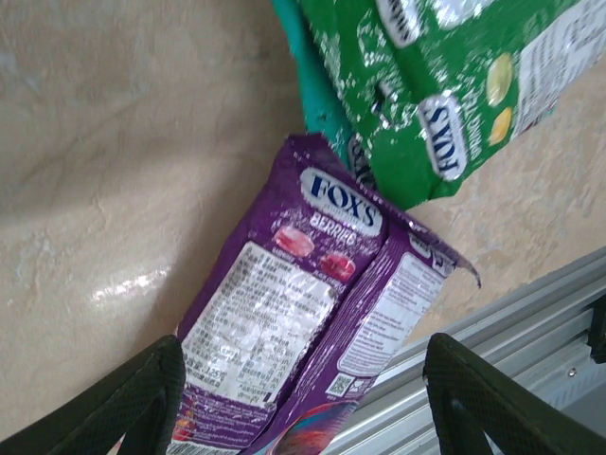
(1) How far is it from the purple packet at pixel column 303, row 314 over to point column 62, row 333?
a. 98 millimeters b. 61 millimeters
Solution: a. 98 millimeters
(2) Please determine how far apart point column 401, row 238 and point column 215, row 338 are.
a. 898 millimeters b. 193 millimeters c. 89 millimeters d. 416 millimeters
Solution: c. 89 millimeters
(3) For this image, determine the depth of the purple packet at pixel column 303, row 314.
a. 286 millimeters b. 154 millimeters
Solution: b. 154 millimeters
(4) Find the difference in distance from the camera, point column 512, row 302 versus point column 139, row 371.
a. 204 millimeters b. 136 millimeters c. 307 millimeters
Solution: a. 204 millimeters
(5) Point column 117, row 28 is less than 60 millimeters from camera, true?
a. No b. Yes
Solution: a. No
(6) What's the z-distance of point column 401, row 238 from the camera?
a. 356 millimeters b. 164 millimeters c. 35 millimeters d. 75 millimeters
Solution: b. 164 millimeters
